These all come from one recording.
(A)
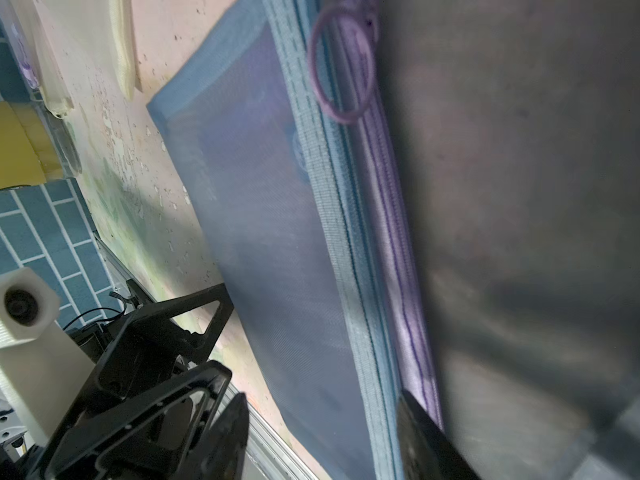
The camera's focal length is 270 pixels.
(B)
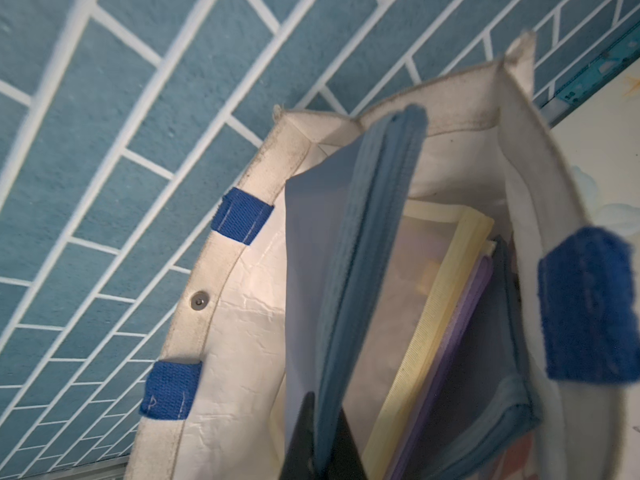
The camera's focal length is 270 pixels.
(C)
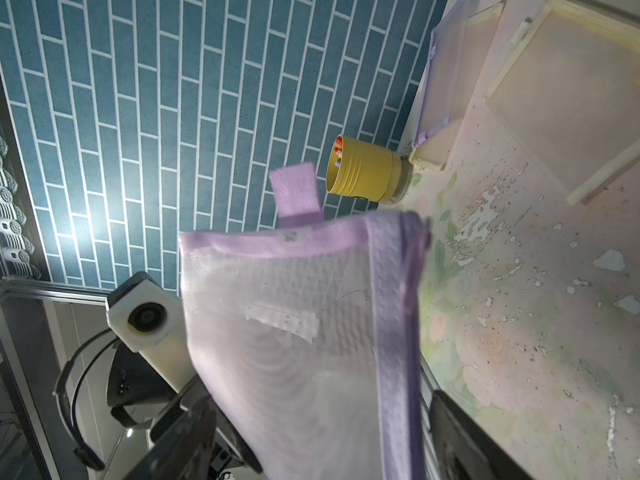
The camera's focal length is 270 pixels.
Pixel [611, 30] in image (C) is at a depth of 26.7 centimeters.
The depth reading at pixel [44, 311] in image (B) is 24.8 centimeters.
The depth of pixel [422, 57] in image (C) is 62.0 centimeters.
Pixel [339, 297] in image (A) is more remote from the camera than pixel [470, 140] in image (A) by 4.3 centimeters.
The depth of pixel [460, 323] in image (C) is 38.5 centimeters.
